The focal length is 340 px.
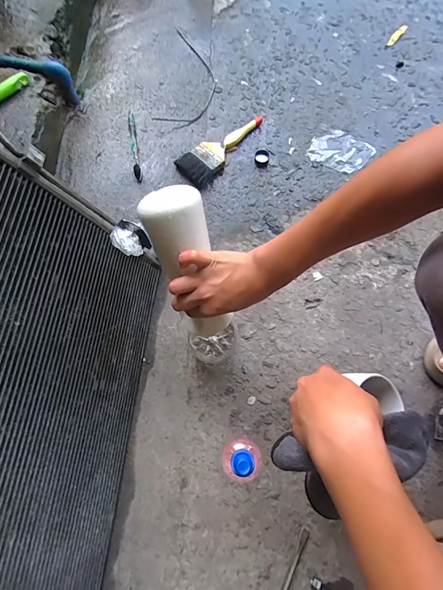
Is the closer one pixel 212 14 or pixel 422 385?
pixel 422 385

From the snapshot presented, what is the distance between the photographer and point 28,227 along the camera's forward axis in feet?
1.298

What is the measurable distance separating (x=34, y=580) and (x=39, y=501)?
0.086 m

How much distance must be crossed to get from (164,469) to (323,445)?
37.1cm

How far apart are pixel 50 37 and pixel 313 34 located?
1.898 ft

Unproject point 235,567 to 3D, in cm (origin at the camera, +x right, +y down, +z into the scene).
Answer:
(2.0, 39.1, 49.1)

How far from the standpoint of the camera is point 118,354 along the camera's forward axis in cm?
53.1

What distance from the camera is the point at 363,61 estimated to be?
2.577 feet

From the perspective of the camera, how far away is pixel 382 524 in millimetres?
210

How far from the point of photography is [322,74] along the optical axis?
766mm

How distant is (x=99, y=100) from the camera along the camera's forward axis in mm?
758

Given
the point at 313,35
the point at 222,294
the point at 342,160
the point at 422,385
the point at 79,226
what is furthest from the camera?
the point at 313,35

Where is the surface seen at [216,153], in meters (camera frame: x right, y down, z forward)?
(-0.010, -0.286, 0.696)

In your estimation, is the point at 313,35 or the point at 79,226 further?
the point at 313,35

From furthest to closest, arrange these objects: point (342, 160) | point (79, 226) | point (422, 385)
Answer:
point (342, 160)
point (422, 385)
point (79, 226)

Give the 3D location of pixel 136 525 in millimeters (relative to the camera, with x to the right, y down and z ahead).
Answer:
(-127, 346, 514)

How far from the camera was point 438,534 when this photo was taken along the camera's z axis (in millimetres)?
473

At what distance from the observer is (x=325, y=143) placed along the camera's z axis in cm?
71.1

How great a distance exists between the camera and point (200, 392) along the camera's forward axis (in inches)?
22.44

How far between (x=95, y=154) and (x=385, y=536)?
2.516 ft

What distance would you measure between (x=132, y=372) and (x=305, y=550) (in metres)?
0.366

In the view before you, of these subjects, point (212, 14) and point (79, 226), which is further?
point (212, 14)

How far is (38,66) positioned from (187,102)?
29.5cm
